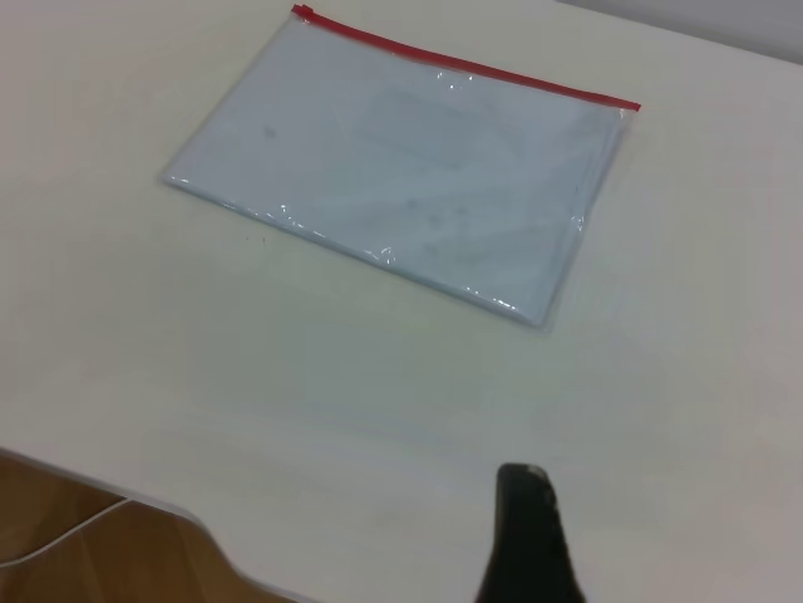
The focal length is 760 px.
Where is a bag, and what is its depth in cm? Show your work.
Location: (388, 177)
Endpoints: (238, 81), (588, 217)
Apparent span = sqrt((588 - 238)^2 + (217 - 81)^2) = 375 px
Physical span: about 31.4 cm
Depth = focal length * physical span / apparent span = 760 * 31.4 / 375 = 63.6 cm
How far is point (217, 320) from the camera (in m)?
0.530
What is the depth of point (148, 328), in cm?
52.4
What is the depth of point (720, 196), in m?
0.617
